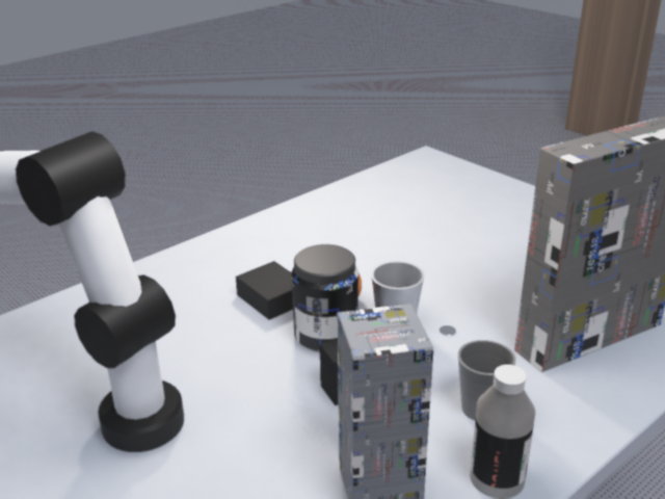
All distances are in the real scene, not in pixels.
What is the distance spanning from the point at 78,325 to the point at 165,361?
0.695ft

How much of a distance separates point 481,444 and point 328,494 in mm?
168

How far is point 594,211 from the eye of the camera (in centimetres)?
91.0

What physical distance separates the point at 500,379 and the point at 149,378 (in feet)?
1.239

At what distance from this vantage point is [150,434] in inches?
34.27

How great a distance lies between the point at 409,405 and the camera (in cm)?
74.0

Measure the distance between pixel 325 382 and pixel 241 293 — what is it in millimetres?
245

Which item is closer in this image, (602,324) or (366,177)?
(602,324)

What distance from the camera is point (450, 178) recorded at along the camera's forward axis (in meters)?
1.506

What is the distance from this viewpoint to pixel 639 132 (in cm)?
93.1

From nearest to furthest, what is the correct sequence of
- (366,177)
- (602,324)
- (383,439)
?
(383,439), (602,324), (366,177)

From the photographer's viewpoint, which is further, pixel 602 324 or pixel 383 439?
pixel 602 324

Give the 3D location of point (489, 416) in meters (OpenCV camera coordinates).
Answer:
(0.155, 0.165, 0.782)

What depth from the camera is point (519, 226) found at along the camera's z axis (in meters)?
1.337

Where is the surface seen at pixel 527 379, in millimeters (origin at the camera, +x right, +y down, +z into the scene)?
(243, 163, 989)

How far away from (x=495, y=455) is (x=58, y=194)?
0.501 meters

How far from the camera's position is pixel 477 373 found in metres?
0.880

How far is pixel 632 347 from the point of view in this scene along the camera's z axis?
1044 mm

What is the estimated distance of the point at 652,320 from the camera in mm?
1070

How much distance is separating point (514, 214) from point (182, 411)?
0.718m

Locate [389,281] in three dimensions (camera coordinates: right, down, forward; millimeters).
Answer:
(77, 43, 1077)

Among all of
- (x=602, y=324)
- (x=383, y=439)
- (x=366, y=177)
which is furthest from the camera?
(x=366, y=177)
